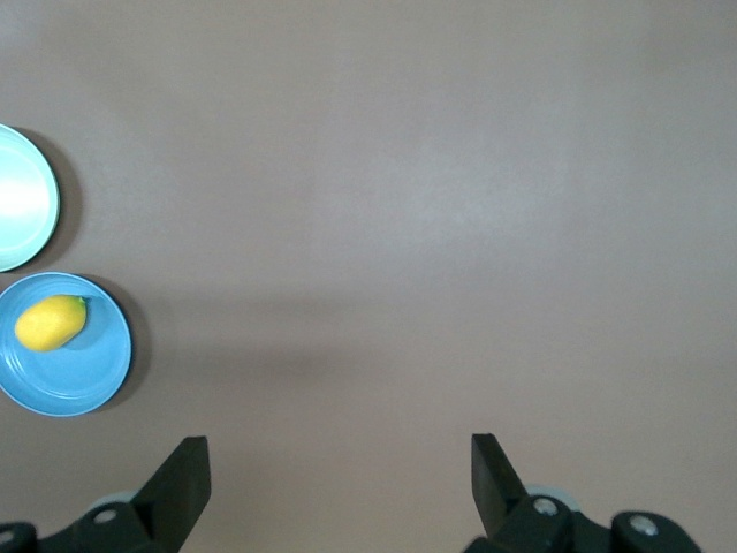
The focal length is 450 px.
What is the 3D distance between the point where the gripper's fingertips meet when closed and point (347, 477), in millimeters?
521

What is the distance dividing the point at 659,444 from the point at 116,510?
0.713 metres

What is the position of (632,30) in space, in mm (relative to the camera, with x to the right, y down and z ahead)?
(335, -317, 565)

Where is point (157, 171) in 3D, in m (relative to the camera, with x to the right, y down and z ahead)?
(-0.289, -0.145, 0.599)

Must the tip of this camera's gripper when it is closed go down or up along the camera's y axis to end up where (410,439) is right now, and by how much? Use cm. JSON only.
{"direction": "down", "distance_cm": 16.7}

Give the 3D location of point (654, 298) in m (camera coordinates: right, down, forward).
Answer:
(0.383, 0.028, 0.598)

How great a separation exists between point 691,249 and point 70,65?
0.864 metres

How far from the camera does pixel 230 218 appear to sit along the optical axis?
60.2 cm

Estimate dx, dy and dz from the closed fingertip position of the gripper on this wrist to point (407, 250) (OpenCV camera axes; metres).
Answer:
(0.059, -0.097, 0.437)

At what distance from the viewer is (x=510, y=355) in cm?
61.1

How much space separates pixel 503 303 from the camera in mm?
604

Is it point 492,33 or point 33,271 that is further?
point 33,271

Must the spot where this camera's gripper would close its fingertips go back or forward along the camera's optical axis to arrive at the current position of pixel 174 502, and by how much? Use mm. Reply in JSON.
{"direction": "back", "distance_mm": 42}

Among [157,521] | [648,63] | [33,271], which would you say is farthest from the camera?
[33,271]

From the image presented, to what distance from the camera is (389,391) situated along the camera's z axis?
2.035ft

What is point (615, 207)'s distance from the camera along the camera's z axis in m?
0.587

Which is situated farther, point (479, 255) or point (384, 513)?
point (384, 513)

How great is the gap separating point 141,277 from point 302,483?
0.369 m

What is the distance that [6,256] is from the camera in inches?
23.44

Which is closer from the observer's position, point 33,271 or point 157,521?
point 157,521

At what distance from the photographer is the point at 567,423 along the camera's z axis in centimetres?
61.8

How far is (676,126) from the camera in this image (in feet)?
1.887

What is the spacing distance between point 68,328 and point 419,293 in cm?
46.5

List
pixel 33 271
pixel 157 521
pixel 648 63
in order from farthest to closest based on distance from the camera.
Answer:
1. pixel 33 271
2. pixel 648 63
3. pixel 157 521

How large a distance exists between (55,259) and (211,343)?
24.6cm

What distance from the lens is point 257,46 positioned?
0.579 meters

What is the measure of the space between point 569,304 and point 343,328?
30.8 centimetres
